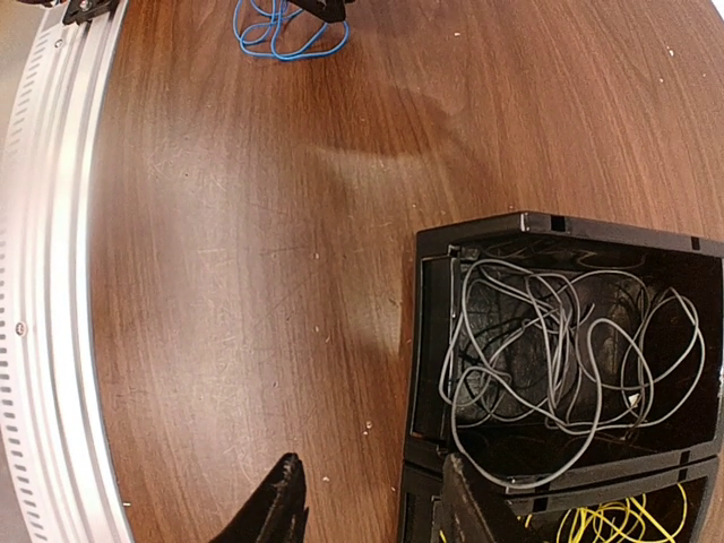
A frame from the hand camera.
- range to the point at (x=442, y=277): 18.3cm
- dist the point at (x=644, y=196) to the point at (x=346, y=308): 23.4cm
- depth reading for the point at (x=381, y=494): 20.6cm
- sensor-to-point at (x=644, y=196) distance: 23.3cm
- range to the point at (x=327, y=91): 24.1cm
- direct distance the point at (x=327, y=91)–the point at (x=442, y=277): 15.2cm
